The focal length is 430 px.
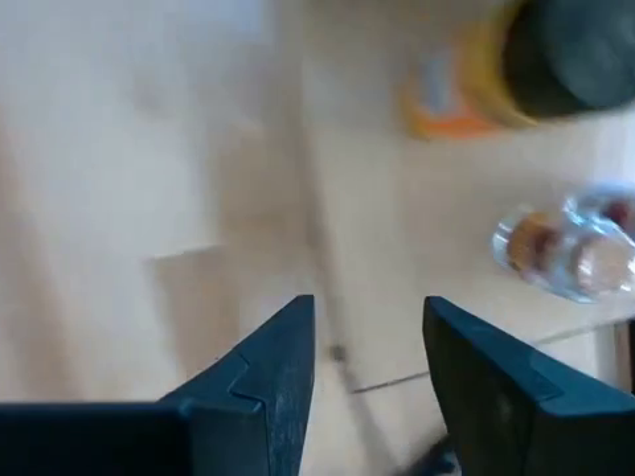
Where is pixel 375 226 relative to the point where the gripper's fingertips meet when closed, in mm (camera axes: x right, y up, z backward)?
(16, 25, -113)

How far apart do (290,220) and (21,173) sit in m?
0.15

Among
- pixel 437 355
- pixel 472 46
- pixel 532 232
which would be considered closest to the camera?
pixel 437 355

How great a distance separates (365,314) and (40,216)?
185 mm

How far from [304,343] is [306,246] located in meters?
0.18

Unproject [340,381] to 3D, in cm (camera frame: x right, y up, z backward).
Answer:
(1.5, -9.4, -28.2)

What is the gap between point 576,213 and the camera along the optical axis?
8.75 inches

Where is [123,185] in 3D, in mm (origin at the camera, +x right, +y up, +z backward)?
(-108, 29, -243)

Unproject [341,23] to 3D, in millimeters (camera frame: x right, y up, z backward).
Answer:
(12, 101, -203)

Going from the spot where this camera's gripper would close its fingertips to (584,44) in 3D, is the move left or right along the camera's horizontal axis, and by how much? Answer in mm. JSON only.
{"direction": "right", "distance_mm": 53}

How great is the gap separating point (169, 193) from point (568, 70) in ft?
0.67

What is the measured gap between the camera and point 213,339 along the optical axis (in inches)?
10.41

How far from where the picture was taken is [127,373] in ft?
0.85

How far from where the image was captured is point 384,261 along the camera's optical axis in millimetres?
225

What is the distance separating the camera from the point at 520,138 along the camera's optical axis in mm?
226

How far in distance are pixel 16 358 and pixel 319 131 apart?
0.704 ft

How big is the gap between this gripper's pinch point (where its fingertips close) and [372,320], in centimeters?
12.4

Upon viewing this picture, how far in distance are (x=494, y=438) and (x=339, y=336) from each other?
210 millimetres

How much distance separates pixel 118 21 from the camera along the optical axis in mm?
229

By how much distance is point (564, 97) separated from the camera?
111 millimetres

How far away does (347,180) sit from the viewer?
216mm

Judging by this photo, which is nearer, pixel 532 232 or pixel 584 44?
pixel 584 44

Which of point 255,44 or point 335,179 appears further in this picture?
point 255,44

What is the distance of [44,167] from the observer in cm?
23.5

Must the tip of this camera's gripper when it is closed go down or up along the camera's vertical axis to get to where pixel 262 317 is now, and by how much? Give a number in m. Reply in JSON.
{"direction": "down", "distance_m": 0.030}

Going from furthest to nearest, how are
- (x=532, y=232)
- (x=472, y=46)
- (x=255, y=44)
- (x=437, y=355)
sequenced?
1. (x=255, y=44)
2. (x=532, y=232)
3. (x=472, y=46)
4. (x=437, y=355)
